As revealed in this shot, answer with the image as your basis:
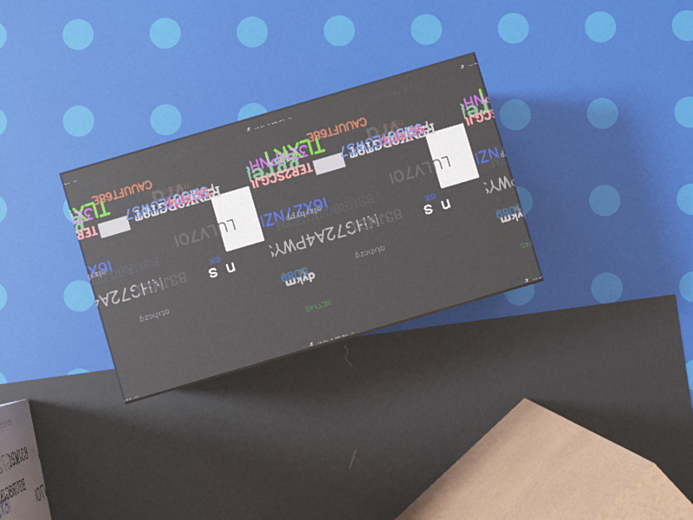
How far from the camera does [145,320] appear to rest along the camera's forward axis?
1.106 feet

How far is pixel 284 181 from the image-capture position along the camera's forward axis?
339 mm

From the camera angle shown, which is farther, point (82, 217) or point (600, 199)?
point (600, 199)

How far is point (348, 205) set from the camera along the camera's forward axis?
1.111 ft

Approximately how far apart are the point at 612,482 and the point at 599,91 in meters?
0.20

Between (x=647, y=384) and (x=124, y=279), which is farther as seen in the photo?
(x=647, y=384)

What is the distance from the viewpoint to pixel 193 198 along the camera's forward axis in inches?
13.33

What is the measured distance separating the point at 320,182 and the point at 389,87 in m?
0.04

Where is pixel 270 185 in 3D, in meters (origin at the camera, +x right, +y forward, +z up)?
(-0.023, 0.339, 0.022)

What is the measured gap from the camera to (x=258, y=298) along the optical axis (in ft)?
1.11

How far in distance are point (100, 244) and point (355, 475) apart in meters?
0.13

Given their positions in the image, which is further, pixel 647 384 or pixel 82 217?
pixel 647 384

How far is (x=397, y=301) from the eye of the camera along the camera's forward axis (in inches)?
13.28

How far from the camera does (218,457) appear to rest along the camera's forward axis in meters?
0.40

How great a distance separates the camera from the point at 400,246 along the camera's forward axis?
33.8 centimetres

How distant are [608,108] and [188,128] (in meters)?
0.15

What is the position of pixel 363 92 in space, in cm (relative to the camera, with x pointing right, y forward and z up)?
(0.5, 34.0, 5.1)

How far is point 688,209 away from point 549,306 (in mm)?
61

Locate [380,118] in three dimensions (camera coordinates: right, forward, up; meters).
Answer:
(0.010, 0.340, 0.043)

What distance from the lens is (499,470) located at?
338 mm

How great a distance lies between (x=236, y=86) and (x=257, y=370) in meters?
0.10
